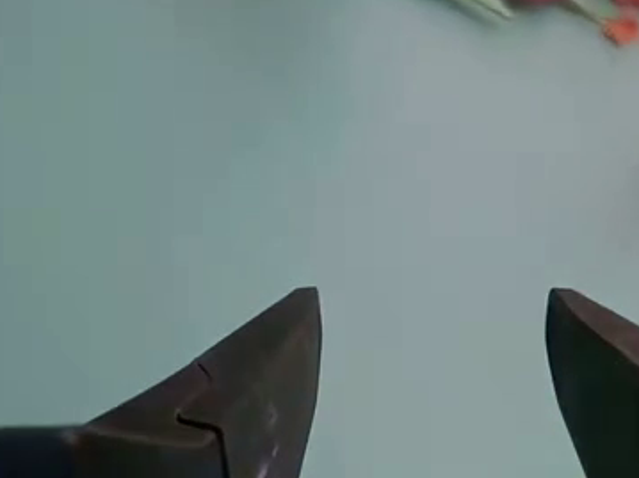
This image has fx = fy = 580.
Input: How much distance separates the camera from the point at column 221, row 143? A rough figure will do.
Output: 32 cm
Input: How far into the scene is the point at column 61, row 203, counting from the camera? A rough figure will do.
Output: 29 cm
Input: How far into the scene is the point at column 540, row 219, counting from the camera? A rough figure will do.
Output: 32 cm
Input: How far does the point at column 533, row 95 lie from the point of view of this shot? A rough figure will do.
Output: 38 cm
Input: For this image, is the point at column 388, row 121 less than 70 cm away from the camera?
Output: yes
